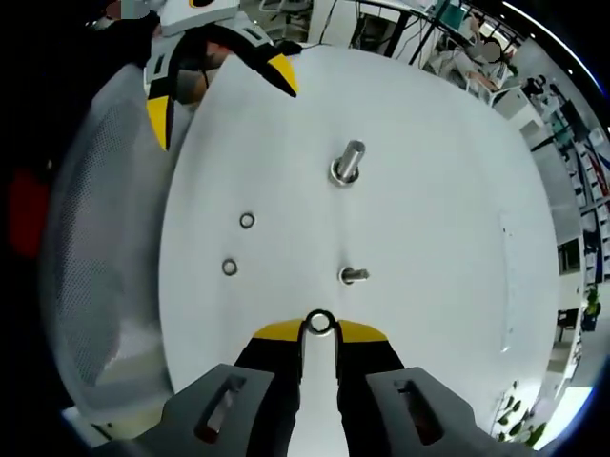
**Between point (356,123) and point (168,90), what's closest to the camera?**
Point (168,90)

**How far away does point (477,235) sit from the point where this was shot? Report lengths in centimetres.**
26 cm

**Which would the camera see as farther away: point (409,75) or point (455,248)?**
Point (409,75)

